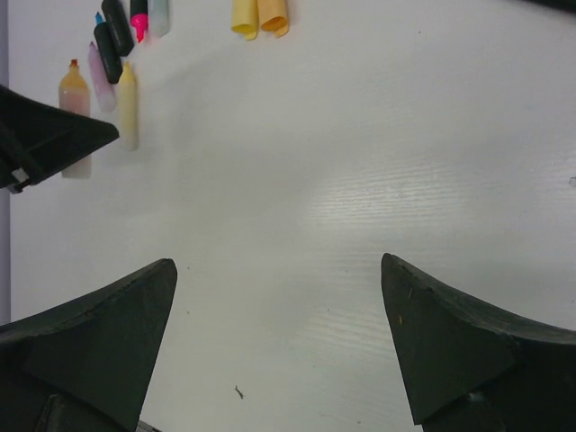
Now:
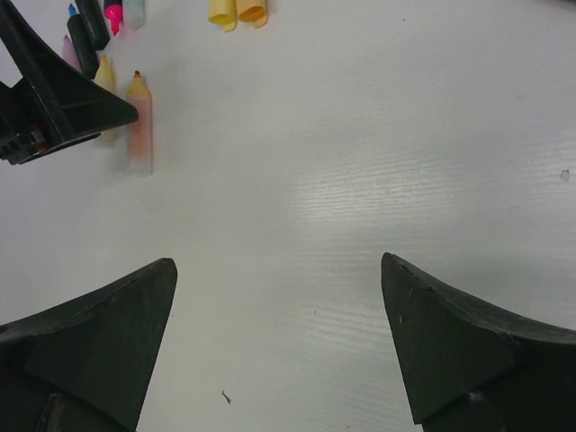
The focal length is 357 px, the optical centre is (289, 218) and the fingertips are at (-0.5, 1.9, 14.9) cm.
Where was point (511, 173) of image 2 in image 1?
[521, 179]
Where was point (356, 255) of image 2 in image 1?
[370, 255]
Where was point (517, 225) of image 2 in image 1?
[526, 229]
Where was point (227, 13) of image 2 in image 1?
[249, 23]
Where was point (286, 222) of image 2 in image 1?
[301, 224]
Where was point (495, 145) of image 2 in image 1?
[505, 152]
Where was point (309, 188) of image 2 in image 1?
[324, 191]
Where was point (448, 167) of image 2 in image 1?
[460, 173]
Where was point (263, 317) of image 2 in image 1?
[276, 315]
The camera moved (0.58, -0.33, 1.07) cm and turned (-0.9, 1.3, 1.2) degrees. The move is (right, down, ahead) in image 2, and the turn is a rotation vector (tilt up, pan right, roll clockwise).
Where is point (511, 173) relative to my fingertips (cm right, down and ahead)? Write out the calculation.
Same point in image 1: (521, 179)
Lens distortion: small
Corrected for the turn = (521, 179) rotated by (0.9, -1.3, -1.2) degrees = (509, 169)
Parallax in y = 169 - 173 = -4 px, too small to triangulate
Estimated depth ≈ 18.7 cm
Right of the camera ≈ 11.8 cm
Down from the camera ≈ -2.4 cm
Offset = (right, down, depth) - fingertips = (11.8, -2.4, 18.7) - (-0.5, 1.9, 14.9) = (12.3, -4.3, 3.8) cm
Between the fingers? no
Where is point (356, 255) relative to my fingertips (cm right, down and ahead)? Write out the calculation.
Same point in image 1: (370, 255)
Lens distortion: small
Corrected for the turn = (370, 255) rotated by (0.9, -1.3, -1.2) degrees = (362, 248)
Parallax in y = 248 - 255 = -7 px, too small to triangulate
Estimated depth ≈ 23.6 cm
Right of the camera = (x - centre x) · depth / focal length = (356 - 289) · 23.6 / 357 = 4.4 cm
Down from the camera = (y - centre y) · depth / focal length = (255 - 218) · 23.6 / 357 = 2.4 cm
Offset = (right, down, depth) - fingertips = (4.4, 2.4, 23.6) - (-0.5, 1.9, 14.9) = (4.9, 0.5, 8.7) cm
Between the fingers? no
